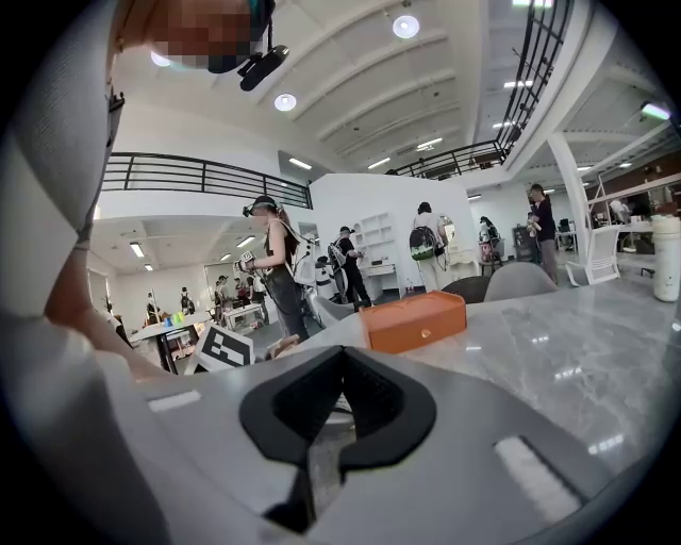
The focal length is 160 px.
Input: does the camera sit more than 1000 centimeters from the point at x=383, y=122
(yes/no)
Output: no
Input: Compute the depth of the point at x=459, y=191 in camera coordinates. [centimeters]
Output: 267.2
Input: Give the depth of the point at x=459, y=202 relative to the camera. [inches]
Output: 106.4
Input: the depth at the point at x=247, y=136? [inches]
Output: 126.2
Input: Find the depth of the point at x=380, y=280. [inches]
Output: 152.5
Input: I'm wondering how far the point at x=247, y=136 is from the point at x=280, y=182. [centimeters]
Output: 160.7
